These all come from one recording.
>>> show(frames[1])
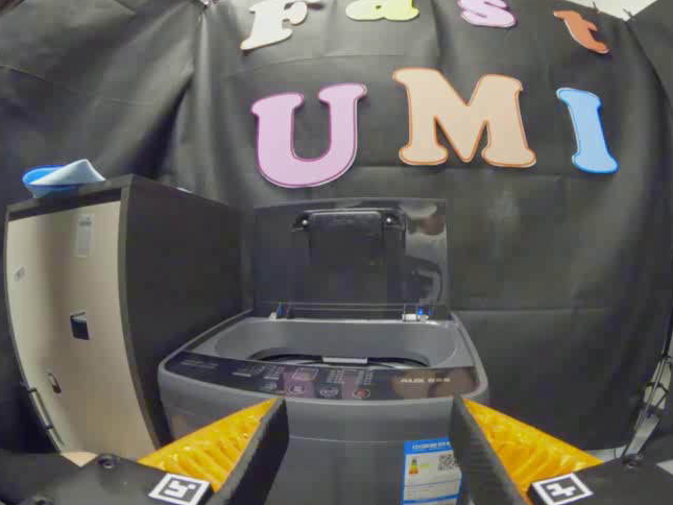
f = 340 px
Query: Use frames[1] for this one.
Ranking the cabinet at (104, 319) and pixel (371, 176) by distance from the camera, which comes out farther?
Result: pixel (371, 176)
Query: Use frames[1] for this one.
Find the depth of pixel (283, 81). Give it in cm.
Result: roughly 87.9cm
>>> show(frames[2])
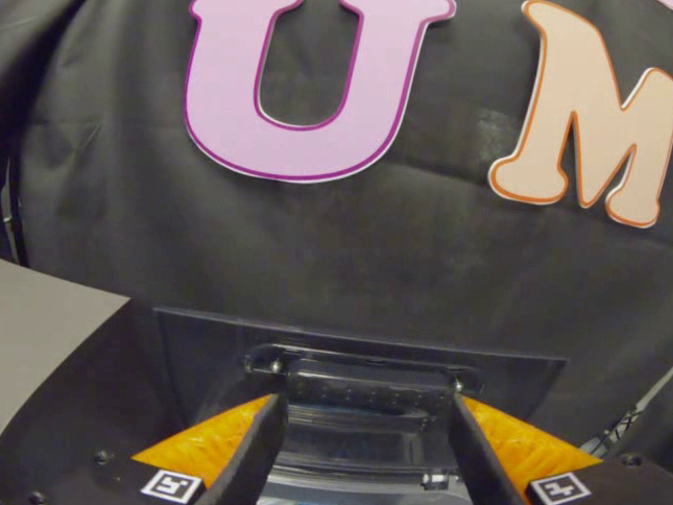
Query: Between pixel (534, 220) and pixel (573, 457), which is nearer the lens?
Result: pixel (573, 457)
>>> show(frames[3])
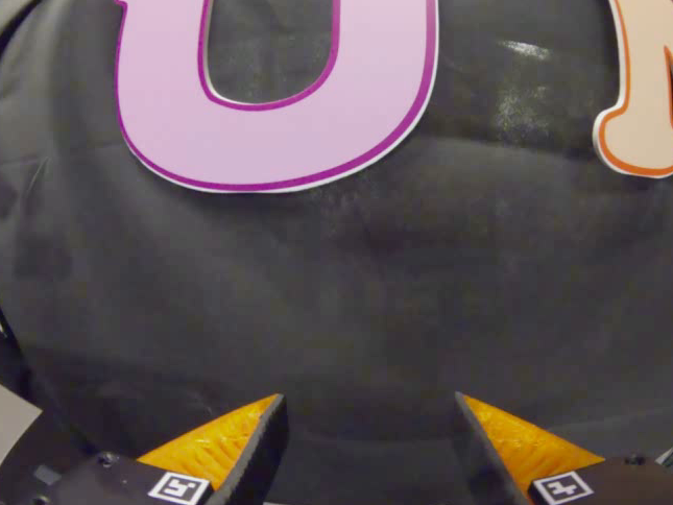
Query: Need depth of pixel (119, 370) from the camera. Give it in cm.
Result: roughly 35.3cm
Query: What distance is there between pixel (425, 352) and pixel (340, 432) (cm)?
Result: roughly 15.9cm
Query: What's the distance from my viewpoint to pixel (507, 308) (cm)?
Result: roughly 24.0cm
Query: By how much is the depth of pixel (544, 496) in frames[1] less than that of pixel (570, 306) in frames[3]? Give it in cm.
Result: 17.9cm
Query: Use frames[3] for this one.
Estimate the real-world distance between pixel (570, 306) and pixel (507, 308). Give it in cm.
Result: roughly 5.9cm
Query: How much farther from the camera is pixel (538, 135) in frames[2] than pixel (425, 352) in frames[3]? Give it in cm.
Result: 6.9cm
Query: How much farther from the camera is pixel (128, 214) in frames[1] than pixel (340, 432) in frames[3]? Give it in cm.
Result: 5.7cm
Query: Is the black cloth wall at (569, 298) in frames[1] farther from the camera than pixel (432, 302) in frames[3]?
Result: yes
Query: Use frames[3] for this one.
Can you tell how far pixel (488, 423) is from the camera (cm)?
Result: roughly 10.9cm
